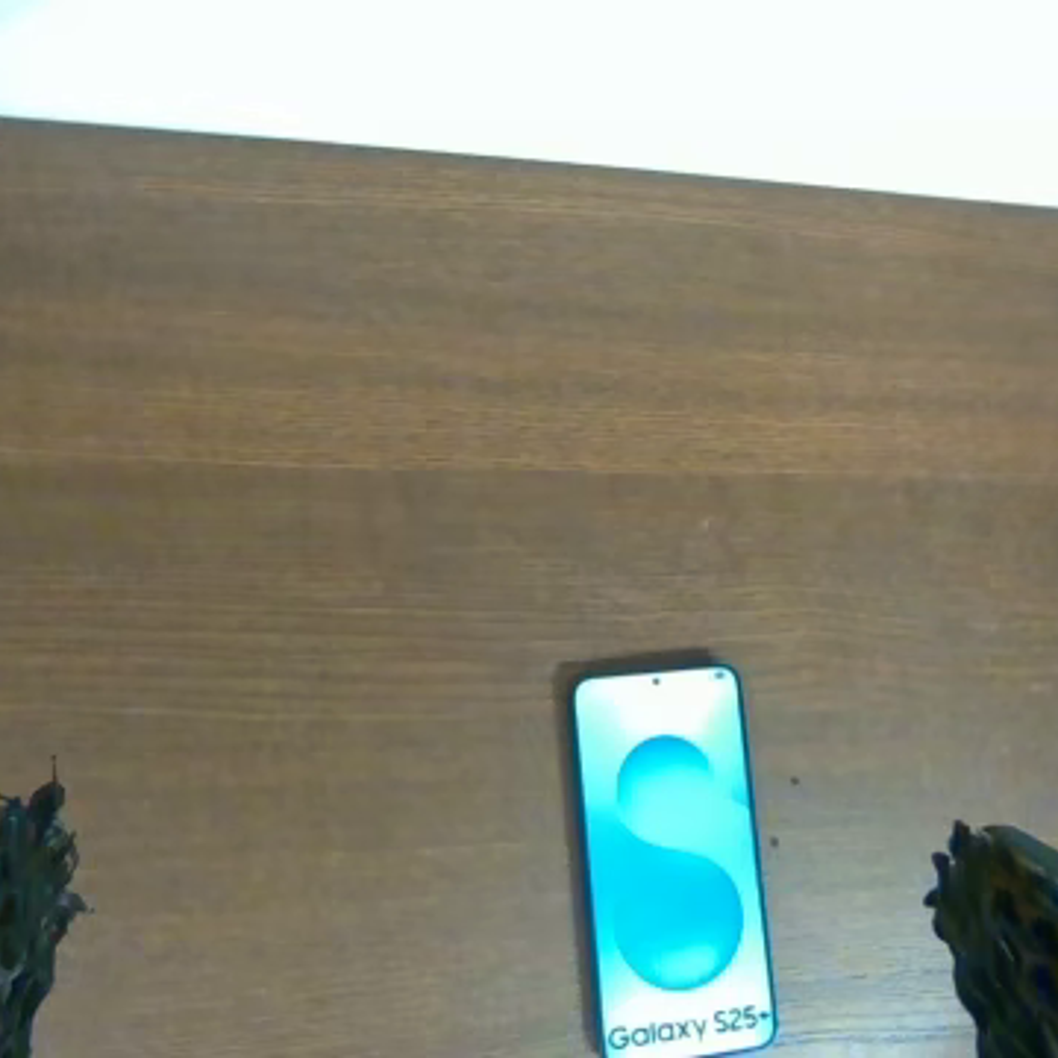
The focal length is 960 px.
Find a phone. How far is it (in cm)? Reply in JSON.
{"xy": [659, 736], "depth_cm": 40.3}
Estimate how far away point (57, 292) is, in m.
0.395
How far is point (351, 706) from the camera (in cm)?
39.0
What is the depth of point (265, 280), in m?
0.412
